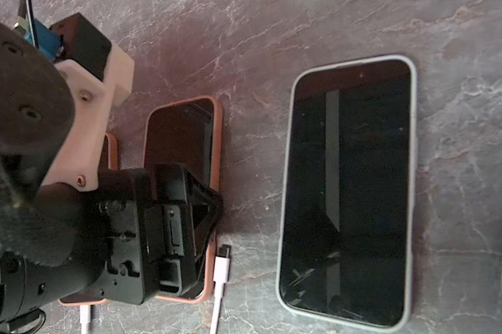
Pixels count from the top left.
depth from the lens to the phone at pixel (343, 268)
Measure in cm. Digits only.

20.5

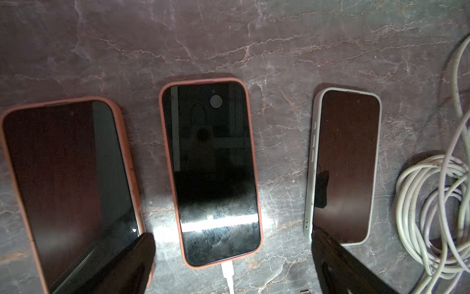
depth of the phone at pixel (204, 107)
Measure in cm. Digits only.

14.2

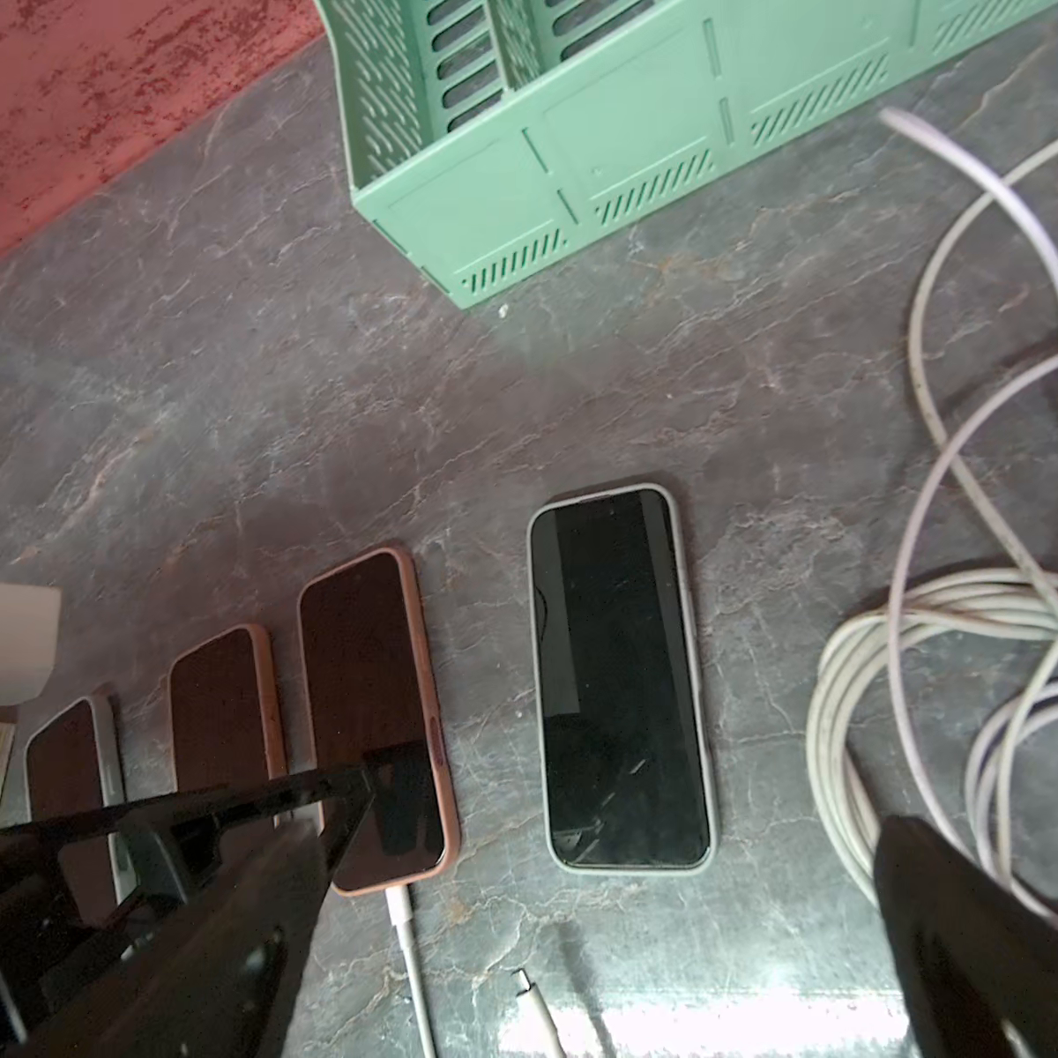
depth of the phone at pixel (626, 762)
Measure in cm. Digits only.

25.0

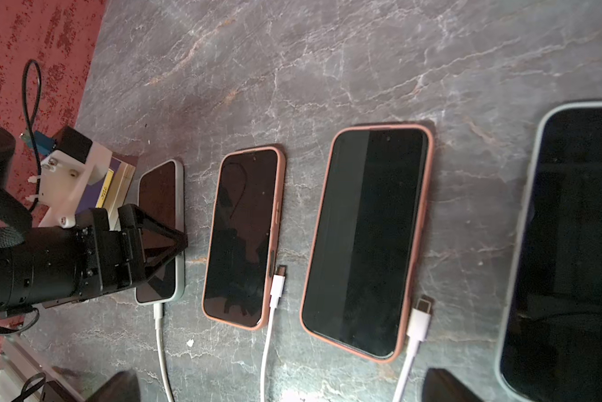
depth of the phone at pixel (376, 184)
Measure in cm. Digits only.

22.0

